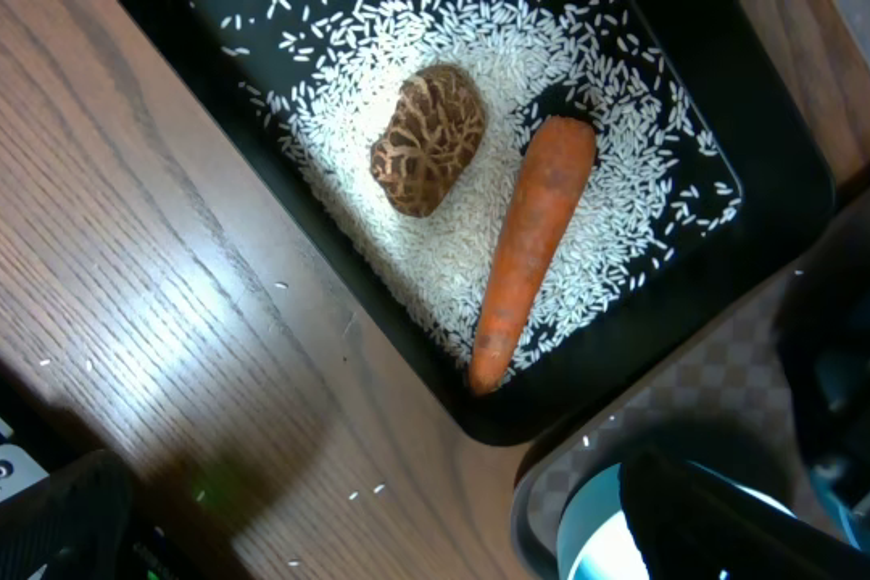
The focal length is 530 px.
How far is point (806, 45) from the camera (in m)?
0.24
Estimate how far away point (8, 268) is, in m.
0.26
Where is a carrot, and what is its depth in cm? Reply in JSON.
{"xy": [559, 155], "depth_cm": 22.1}
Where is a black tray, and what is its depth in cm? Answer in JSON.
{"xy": [556, 393], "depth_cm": 26.2}
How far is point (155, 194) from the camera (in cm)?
24.9
